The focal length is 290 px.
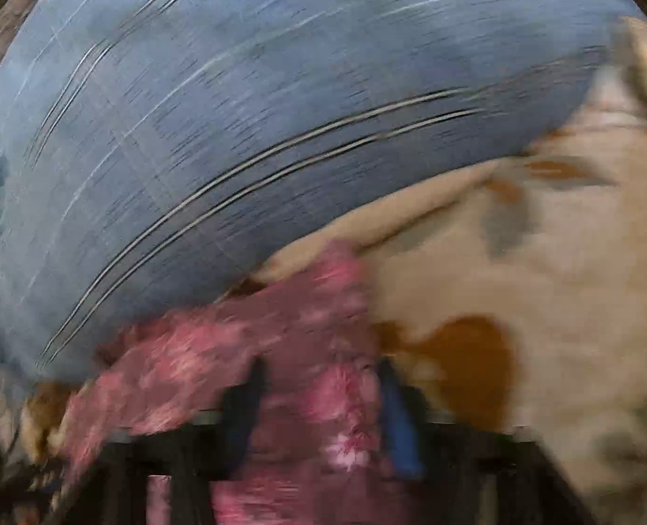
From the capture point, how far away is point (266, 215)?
0.179 metres

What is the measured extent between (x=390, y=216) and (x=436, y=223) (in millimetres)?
30

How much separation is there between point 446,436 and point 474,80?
18.0 centimetres

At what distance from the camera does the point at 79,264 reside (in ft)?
0.596

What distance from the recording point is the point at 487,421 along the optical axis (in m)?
0.083

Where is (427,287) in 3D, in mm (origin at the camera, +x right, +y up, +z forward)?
(54, -12, 140)

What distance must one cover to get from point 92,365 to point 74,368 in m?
0.049

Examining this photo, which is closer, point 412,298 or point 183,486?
point 183,486

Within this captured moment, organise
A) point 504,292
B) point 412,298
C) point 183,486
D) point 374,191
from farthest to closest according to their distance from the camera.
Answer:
point 374,191 > point 412,298 > point 504,292 > point 183,486

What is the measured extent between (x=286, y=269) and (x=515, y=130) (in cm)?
18.7

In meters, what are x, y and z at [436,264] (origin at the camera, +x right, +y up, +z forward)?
(0.061, 0.000, 0.147)

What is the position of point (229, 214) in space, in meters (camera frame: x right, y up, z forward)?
(-0.060, 0.032, 0.176)

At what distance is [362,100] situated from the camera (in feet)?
0.465

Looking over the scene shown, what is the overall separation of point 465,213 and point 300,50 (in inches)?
5.28

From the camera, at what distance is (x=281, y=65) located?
0.130m

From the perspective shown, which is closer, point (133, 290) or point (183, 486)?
point (183, 486)

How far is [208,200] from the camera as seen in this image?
0.170 metres

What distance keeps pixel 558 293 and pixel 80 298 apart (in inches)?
13.70

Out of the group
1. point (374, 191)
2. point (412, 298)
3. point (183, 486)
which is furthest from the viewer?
point (374, 191)

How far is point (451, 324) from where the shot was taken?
0.120 metres

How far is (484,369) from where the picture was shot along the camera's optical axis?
98 mm

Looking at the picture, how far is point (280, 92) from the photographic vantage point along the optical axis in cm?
13.8

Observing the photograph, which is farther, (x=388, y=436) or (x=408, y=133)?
(x=408, y=133)
